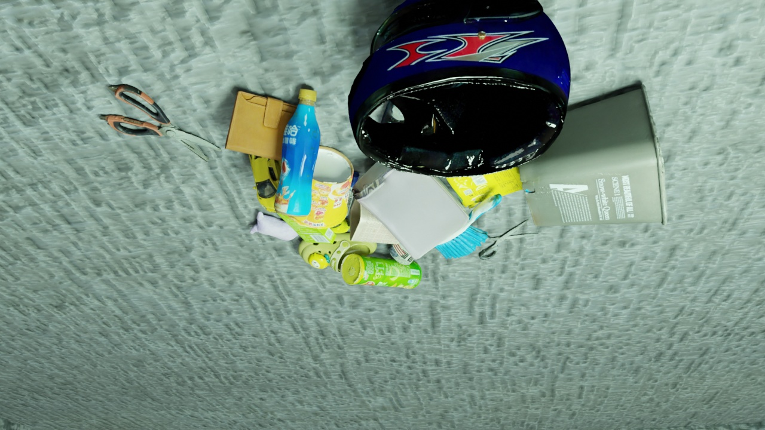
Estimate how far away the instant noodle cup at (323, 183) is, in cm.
106.5
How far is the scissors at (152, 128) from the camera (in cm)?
102.1
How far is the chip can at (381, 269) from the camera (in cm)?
131.8
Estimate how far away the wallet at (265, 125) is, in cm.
97.5
